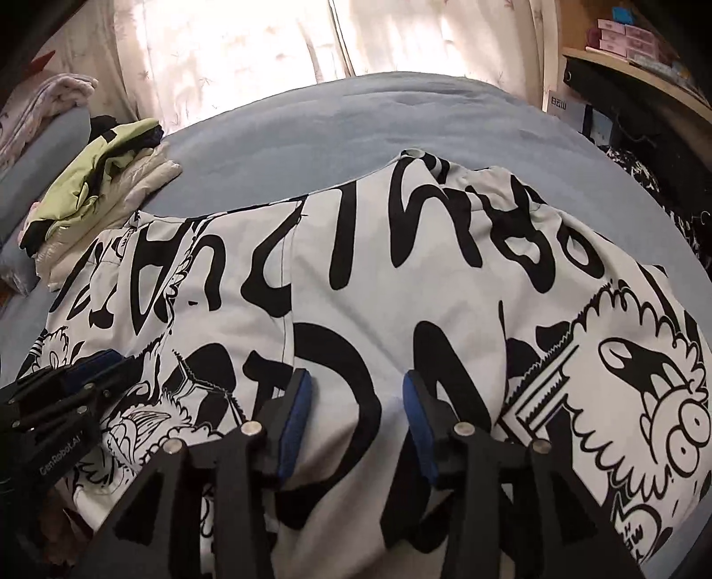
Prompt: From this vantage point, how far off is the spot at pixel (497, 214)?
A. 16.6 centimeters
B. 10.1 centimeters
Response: A. 16.6 centimeters

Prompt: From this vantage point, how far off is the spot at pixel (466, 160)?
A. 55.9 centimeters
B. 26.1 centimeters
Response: B. 26.1 centimeters

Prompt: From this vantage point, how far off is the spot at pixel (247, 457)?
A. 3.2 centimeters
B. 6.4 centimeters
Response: B. 6.4 centimeters

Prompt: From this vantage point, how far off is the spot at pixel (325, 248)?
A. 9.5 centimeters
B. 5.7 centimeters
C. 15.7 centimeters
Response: C. 15.7 centimeters

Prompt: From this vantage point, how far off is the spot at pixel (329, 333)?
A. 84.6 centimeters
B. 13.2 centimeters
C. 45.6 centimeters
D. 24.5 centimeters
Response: B. 13.2 centimeters

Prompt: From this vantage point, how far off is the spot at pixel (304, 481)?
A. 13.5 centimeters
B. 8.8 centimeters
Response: B. 8.8 centimeters

